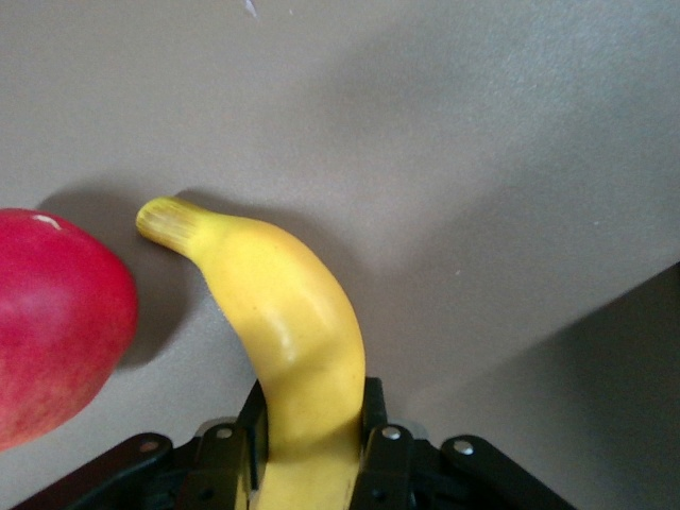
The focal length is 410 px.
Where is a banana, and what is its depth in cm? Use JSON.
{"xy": [289, 310], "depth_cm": 12.9}
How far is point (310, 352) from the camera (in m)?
0.129
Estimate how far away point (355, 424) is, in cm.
13.5
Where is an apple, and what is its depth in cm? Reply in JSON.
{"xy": [69, 307], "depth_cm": 11.9}
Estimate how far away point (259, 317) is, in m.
0.130
